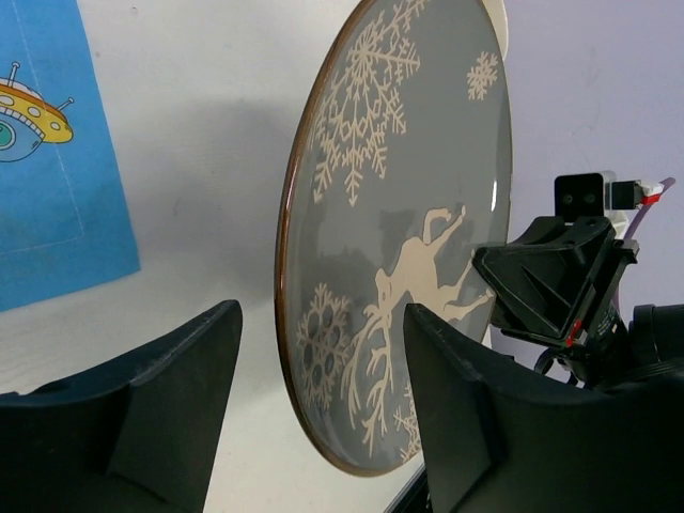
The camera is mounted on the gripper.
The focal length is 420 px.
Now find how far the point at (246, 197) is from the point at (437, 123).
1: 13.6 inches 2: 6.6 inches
2
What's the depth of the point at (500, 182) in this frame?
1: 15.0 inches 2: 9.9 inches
2
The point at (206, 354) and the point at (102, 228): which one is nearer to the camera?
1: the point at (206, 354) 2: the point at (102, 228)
1
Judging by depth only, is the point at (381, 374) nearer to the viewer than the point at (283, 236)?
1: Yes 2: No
2
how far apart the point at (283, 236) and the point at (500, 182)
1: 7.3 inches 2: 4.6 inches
1
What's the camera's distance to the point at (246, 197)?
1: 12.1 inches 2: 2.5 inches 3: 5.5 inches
1
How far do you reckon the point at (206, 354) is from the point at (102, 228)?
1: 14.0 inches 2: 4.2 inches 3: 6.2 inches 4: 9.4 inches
3
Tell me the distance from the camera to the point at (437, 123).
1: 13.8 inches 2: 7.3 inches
2
